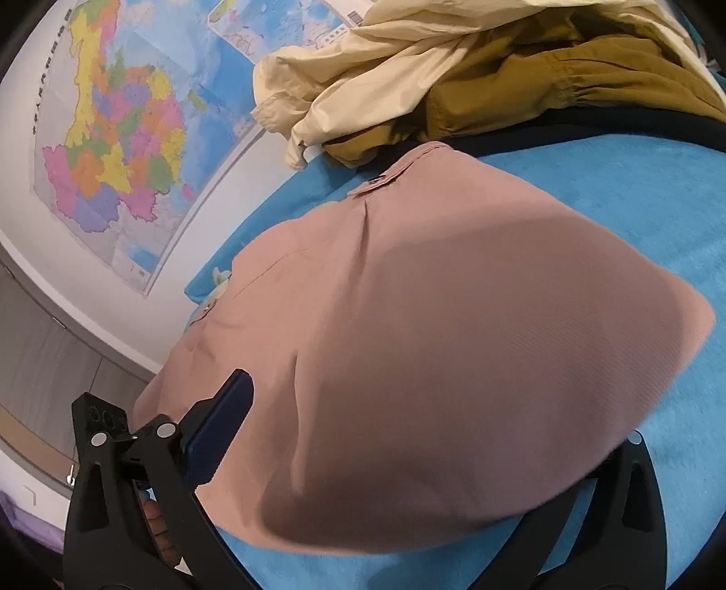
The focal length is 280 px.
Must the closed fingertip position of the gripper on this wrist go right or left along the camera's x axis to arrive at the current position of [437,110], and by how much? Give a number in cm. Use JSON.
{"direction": "right", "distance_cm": 5.2}

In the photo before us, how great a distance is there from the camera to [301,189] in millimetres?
369

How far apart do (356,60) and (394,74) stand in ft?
0.13

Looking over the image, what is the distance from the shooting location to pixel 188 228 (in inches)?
18.34

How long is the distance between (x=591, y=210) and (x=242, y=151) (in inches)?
16.09

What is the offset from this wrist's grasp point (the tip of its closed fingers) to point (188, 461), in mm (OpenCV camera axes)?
(-49, 9, -72)

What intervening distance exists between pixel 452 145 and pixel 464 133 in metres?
0.02

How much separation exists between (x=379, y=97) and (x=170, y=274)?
65.5cm

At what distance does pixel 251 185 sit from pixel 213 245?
18.2 centimetres

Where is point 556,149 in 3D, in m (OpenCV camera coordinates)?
(0.131, -0.099, 0.133)

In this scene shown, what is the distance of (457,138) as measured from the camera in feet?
0.57

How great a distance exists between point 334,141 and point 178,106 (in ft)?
0.94

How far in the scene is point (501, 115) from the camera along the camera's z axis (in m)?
0.13

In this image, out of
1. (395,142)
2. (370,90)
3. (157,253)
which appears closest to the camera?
(370,90)

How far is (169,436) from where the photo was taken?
62mm

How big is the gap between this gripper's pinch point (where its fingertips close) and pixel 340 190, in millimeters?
233

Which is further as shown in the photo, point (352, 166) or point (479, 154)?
point (352, 166)

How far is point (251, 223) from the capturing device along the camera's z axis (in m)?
0.43

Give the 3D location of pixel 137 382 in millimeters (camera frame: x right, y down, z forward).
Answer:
(-1074, 403, 981)

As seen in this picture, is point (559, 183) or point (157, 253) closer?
point (559, 183)

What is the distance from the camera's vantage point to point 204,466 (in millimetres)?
64

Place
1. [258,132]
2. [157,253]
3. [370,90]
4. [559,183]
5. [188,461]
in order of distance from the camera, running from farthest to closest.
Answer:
[157,253]
[258,132]
[370,90]
[559,183]
[188,461]

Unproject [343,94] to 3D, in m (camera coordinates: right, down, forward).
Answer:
(-0.013, -0.152, 0.168)

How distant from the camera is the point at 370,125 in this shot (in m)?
0.18

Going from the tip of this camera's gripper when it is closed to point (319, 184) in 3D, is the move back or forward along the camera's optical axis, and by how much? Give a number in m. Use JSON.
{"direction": "forward", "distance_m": 0.225}

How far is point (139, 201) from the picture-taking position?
0.41 meters
